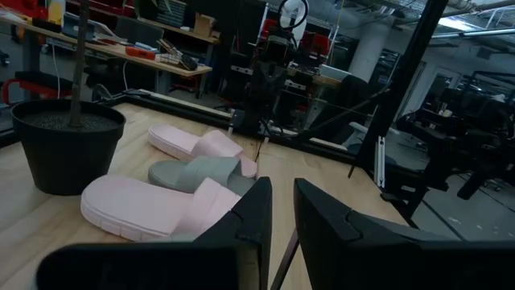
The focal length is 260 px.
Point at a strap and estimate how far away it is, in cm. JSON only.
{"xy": [215, 145], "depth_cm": 49.0}
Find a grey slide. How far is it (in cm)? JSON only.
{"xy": [178, 176], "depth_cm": 41.3}
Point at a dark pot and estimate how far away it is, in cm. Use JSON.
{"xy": [68, 155], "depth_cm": 30.9}
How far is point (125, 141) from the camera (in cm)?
52.4
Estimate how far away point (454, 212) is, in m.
3.090
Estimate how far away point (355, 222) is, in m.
0.068
